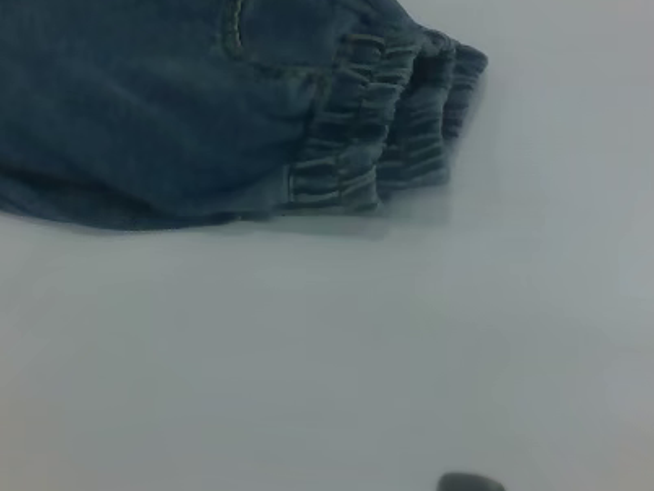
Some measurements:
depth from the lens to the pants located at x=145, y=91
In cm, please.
Its depth is about 54.4 cm.
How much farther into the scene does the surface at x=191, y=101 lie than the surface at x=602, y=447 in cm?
It's 10.0 cm farther away.
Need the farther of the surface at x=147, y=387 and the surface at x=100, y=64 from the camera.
The surface at x=100, y=64 sits farther back.
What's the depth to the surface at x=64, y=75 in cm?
It's 54.9 cm away.
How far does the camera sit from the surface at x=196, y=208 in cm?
Its depth is about 50.2 cm.
